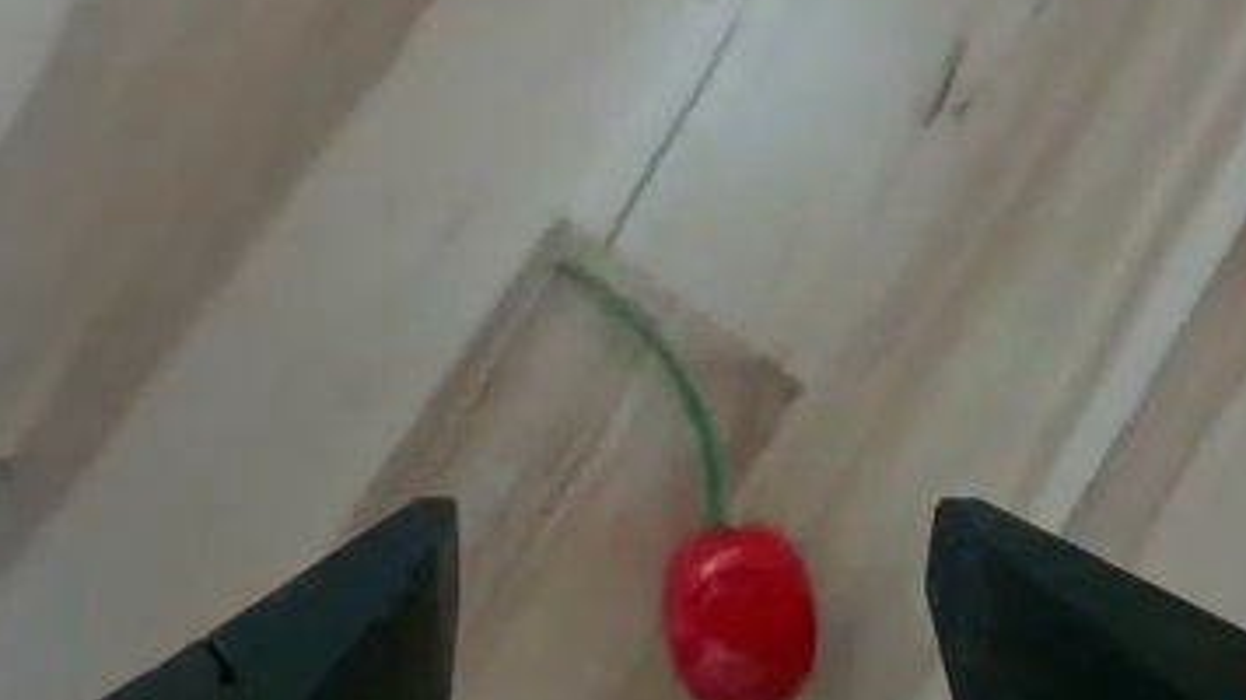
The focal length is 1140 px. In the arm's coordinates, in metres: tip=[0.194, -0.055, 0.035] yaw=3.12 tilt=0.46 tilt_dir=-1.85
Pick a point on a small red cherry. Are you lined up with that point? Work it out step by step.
Small red cherry: at (743, 617)
Going straight down, the gripper lands at: (639, 532)
Error right in the picture ≈ 0.011 m
Error up in the picture ≈ -0.011 m
Picture right, in the arm's axes = (cos(yaw), sin(yaw)) = (cos(3.12), sin(3.12)) = (-1.000, 0.022)
Picture up, in the arm's axes = (-sin(yaw), cos(yaw)) = (-0.022, -1.000)
Move = error right × picture right + error up × picture up = 0.011 × (-1.000, 0.022) + (-0.011) × (-0.022, -1.000) = (-0.011, 0.011) m
Target = tip + move = (0.194, -0.055) + (-0.011, 0.011) = (0.183, -0.044) m
Length of the move = √((-0.011)² + 0.011²) = 0.016 m
Lined up (within 0.02 m)? 0.016 < 0.02, so yes
